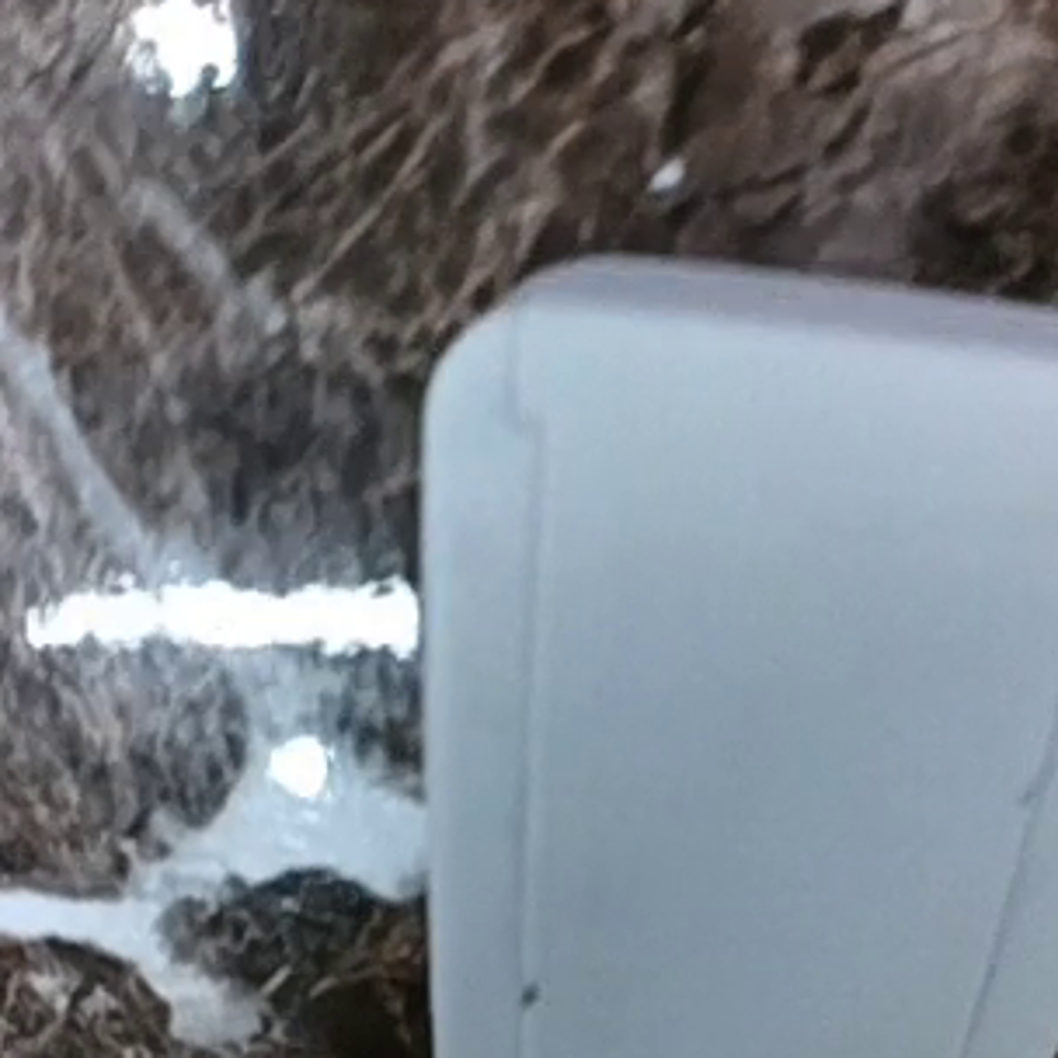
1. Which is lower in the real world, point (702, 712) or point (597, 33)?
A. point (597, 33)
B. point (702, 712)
A
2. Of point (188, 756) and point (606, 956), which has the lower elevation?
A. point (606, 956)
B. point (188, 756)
B
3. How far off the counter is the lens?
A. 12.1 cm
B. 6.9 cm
B
